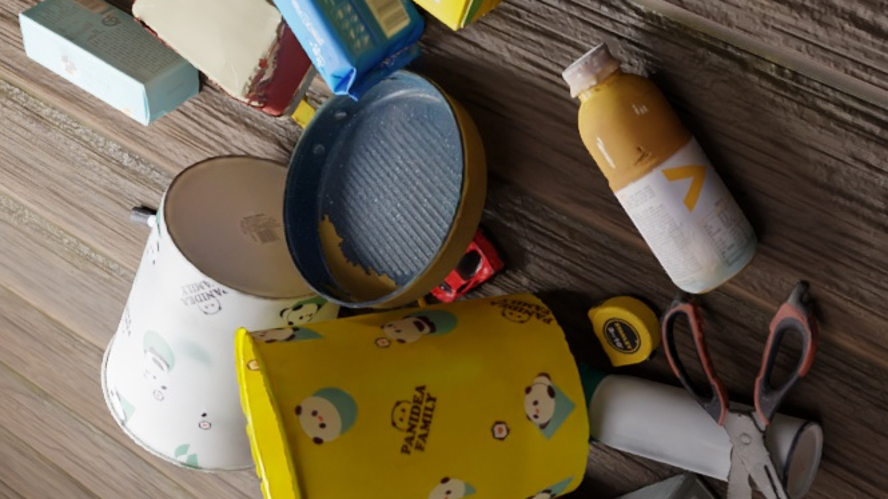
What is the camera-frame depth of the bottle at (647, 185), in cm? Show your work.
Edge pixels: (581, 55), (730, 280)
Actual size across the line of sight ≈ 19.5 cm
Size in the image = √((730 - 581)² + (280 - 55)²) = 270 px
Focal length ≈ 1230 px
Depth = focal length × actual size / size in the image = 1230 × 19.5 / 270 = 88.8 cm
